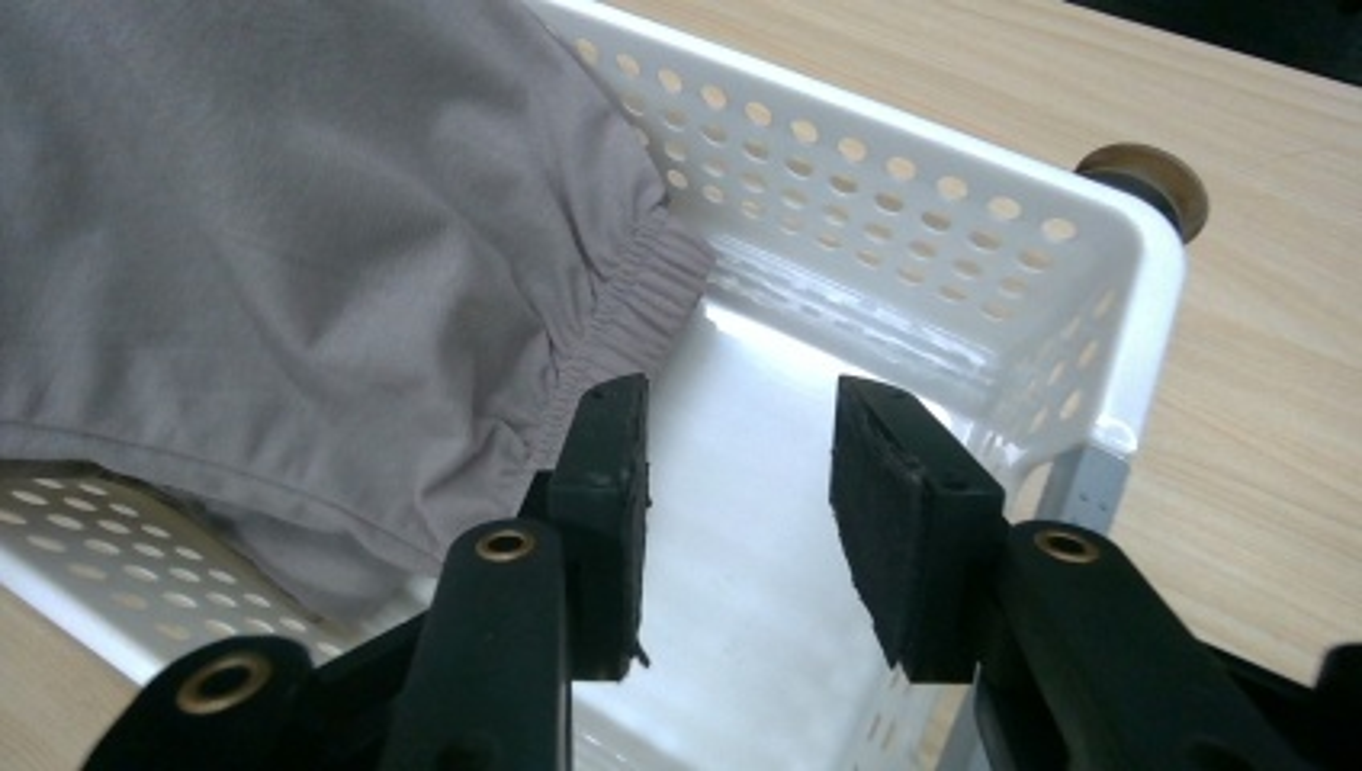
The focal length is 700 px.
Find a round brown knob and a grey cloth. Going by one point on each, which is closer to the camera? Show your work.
Round brown knob: at (1145, 175), depth ≈ 27.7 cm
Grey cloth: at (290, 242), depth ≈ 19.7 cm
Compare the depths: 19.7 < 27.7
Answer: grey cloth
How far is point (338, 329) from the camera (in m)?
0.209
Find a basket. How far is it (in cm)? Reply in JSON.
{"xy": [965, 207], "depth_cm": 19.8}
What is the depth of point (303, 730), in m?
0.056
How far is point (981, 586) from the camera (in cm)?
7.5
